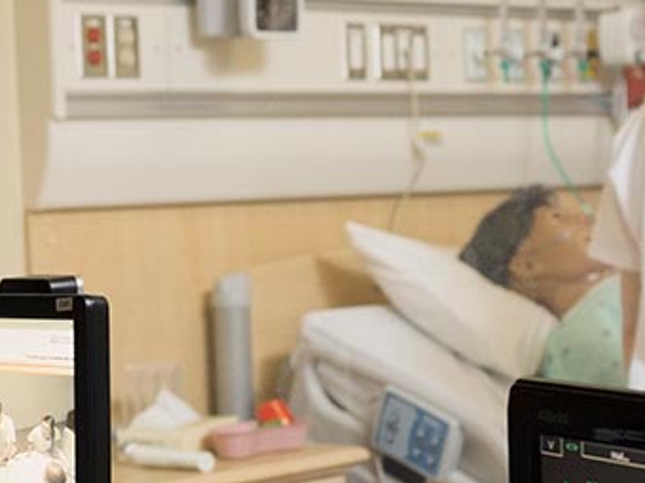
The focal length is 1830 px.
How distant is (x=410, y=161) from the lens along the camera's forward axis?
347cm

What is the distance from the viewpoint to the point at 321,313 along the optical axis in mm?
3301

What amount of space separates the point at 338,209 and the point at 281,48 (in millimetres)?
335

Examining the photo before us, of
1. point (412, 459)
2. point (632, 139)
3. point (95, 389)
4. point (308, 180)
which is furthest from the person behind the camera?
point (308, 180)

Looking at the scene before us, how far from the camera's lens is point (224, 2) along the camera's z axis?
328 cm

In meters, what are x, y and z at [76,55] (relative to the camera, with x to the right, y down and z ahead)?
(-0.41, -0.31, 3.13)

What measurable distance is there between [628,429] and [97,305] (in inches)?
21.1

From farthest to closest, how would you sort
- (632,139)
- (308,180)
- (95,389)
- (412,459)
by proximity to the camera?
1. (308,180)
2. (412,459)
3. (632,139)
4. (95,389)

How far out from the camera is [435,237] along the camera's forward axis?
3416 millimetres

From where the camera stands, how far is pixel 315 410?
10.5 ft

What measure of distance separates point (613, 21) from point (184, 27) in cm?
90

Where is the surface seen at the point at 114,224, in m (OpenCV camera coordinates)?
(-0.36, -0.03, 3.26)

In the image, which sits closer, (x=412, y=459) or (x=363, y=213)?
(x=412, y=459)

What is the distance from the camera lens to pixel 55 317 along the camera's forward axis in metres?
1.31

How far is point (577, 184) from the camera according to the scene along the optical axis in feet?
9.73

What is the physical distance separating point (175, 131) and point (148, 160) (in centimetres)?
8

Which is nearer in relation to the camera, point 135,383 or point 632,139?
point 632,139

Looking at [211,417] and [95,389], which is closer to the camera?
[95,389]

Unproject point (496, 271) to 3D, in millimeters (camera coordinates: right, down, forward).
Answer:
(295, 51, 3086)

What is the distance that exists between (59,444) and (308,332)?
1.97 meters

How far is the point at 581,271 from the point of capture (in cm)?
274

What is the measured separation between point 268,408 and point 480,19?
820mm

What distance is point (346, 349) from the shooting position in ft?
10.5
